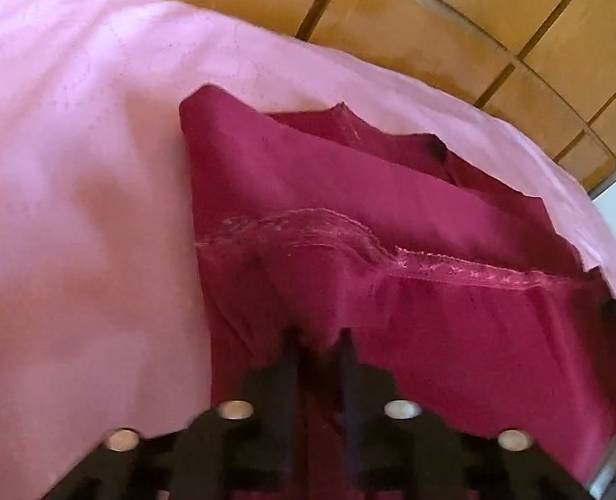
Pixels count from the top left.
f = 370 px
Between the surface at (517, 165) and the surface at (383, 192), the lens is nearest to the surface at (383, 192).
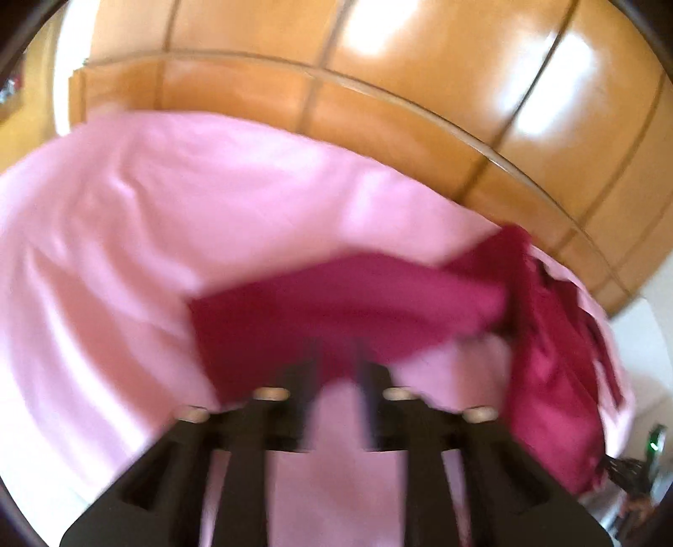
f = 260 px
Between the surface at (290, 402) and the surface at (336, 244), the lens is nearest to the surface at (290, 402).
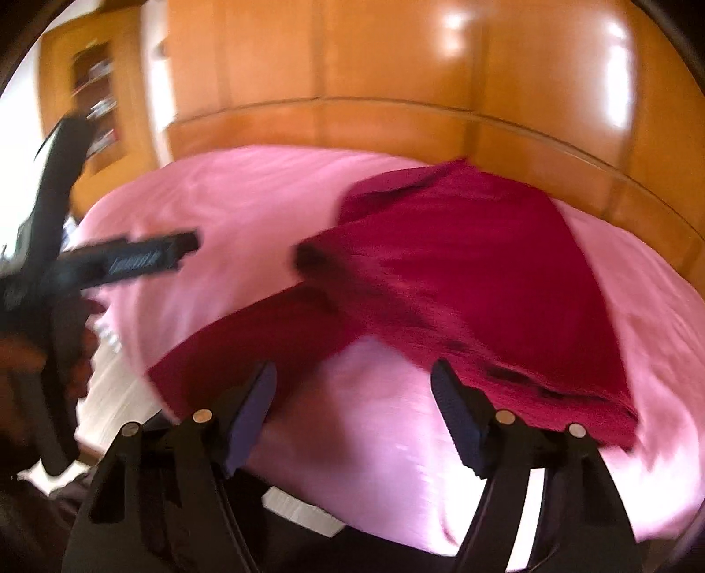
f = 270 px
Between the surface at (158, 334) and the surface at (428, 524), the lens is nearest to the surface at (428, 524).
